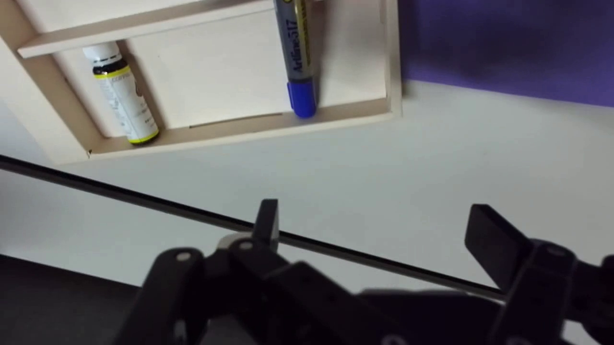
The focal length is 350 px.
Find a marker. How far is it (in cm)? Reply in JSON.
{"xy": [296, 52], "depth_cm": 22.4}
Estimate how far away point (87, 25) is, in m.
0.244
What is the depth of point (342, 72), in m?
0.252
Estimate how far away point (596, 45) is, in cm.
23.1
